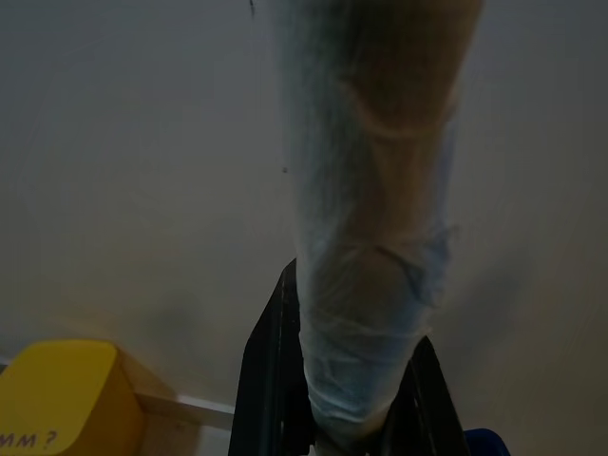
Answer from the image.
**What is the distance between the camera and the surface at <355, 386> in millimetres?**
61 mm

**Depth reading at the surface at <325, 112> in millimetres?**
48 mm

**What's the distance from my viewpoint to the surface at <301, 307> in millimetres?**
60 mm

